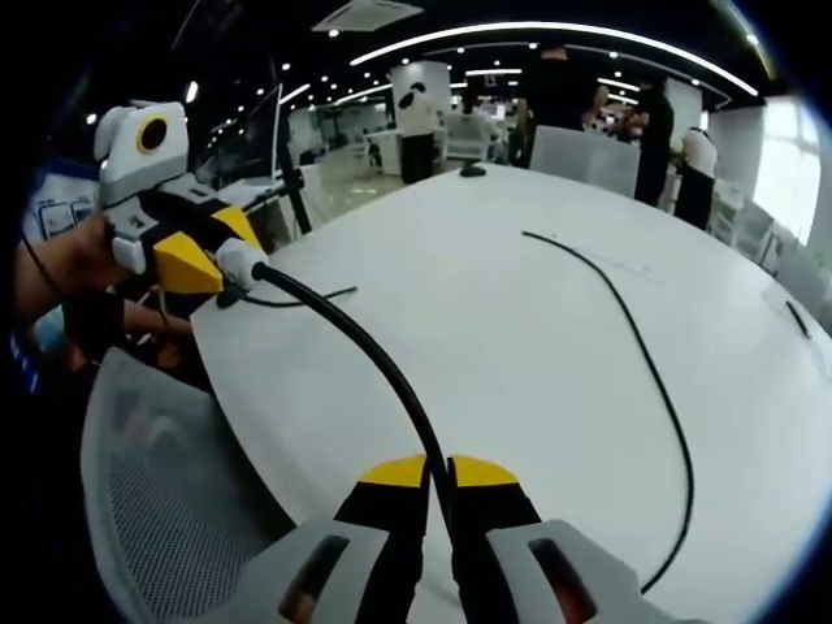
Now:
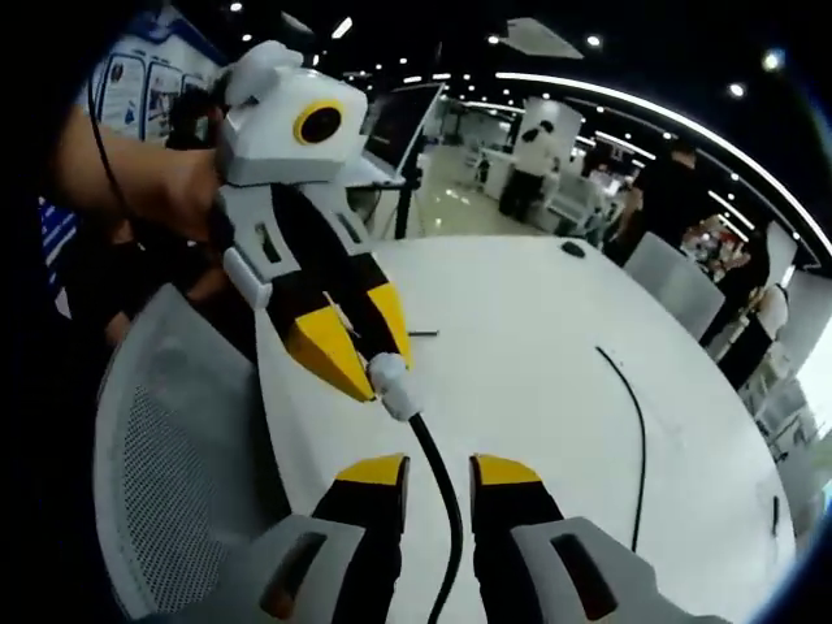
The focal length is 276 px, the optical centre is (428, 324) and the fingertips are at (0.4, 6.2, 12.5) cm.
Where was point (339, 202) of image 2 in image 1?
[190, 183]
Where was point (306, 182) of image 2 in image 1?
[162, 182]
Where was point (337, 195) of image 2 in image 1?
[187, 180]
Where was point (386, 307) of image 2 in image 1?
[229, 218]
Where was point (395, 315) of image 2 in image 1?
[239, 220]
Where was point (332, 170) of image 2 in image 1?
[178, 165]
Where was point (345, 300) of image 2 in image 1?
[194, 229]
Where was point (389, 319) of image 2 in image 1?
[231, 223]
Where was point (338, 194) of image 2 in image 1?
[188, 179]
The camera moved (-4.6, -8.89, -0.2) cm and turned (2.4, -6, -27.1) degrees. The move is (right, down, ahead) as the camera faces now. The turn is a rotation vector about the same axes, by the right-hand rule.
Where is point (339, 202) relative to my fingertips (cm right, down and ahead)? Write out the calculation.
Match in image 1: (190, 183)
Lens distortion: too large to triangulate
Depth ≈ 14.7 cm
Right of the camera ≈ -5.3 cm
Down from the camera ≈ -7.3 cm
From the fingertips = (right, down, depth) - fingertips = (-5.3, -7.3, 14.7) - (0.4, 6.2, 12.5) = (-5.7, -13.5, 2.2) cm
Would closing now pinch that exact spot? no
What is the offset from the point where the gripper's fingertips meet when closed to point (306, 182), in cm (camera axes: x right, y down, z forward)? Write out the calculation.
Match in image 1: (162, 182)
Lens distortion: too large to triangulate
Depth ≈ 13.3 cm
Right of the camera ≈ -7.1 cm
Down from the camera ≈ -8.2 cm
From the fingertips = (right, down, depth) - fingertips = (-7.1, -8.2, 13.3) - (0.4, 6.2, 12.5) = (-7.5, -14.4, 0.8) cm
Would closing now pinch that exact spot? no
